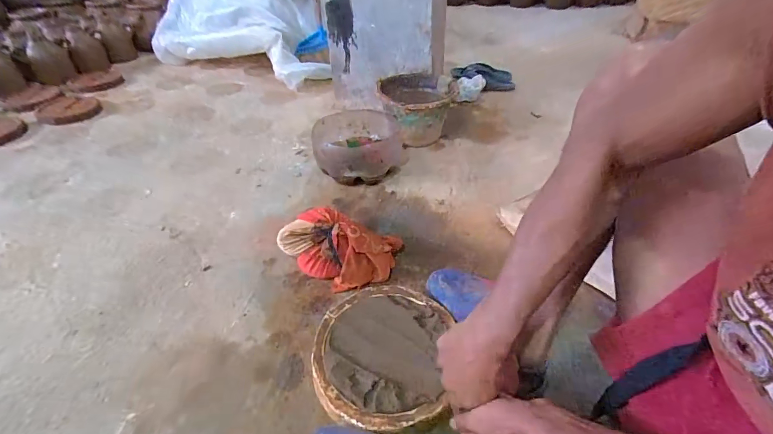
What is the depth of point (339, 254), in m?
0.72
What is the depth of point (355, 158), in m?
0.99
